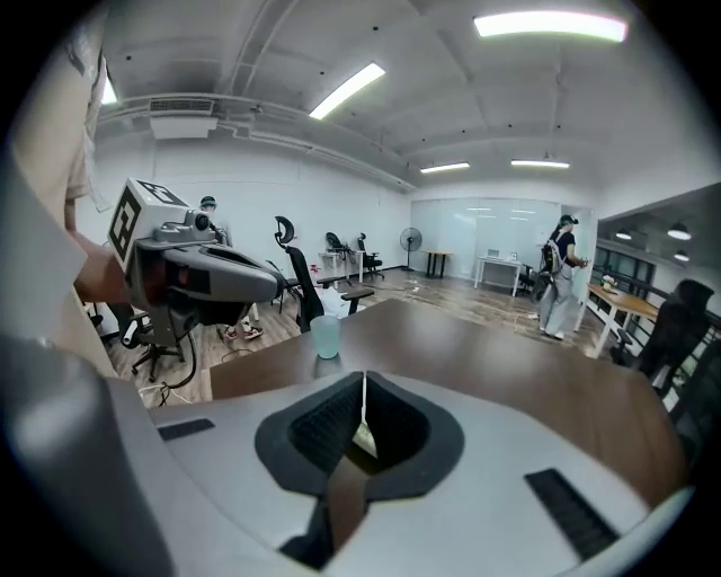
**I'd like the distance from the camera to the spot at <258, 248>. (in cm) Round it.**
279 cm

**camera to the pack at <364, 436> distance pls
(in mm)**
209 mm

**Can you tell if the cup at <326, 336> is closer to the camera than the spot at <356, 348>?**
Yep

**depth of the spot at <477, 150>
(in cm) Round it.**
329 cm

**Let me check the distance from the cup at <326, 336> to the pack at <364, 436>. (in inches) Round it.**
10 in

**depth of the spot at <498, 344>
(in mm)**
468 mm

